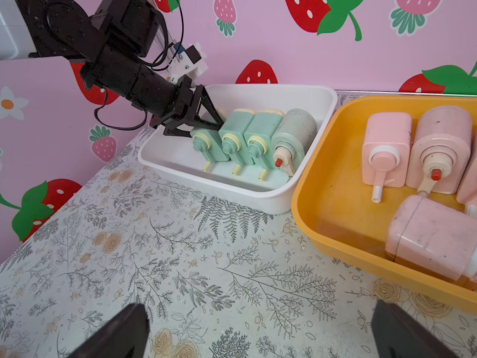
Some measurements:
Does the orange tray at pixel (x=327, y=218) appear on the left or right relative to the tool tip? Answer: right
my fingertips and the white tray at pixel (x=217, y=190), less than 410 mm apart? Answer: yes
How far away from the fingertips is the sixth pink sharpener? Roughly is fine. Answer: 194 mm
